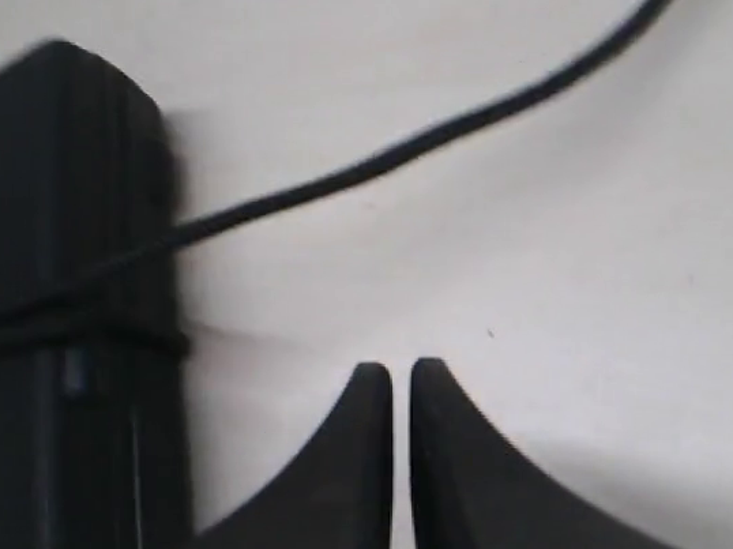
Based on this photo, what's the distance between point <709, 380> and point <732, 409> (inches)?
It comes to 0.3 inches.
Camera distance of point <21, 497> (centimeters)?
Maybe 18.7 centimeters.
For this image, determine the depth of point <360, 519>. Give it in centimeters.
I'd estimate 6.8 centimeters.
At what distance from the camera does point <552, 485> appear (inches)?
It's roughly 3.0 inches from the lens.
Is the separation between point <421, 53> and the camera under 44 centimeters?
Yes.
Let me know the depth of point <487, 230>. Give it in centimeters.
Looks like 20.9 centimeters.
